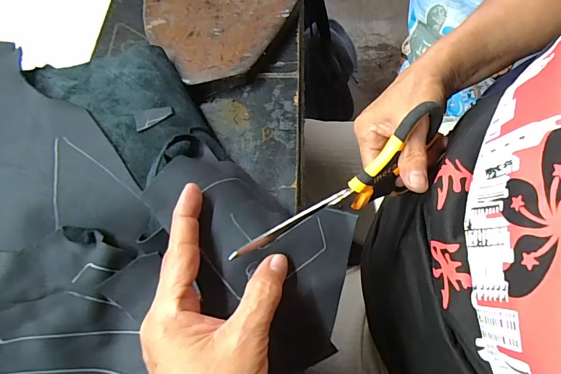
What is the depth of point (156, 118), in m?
0.317
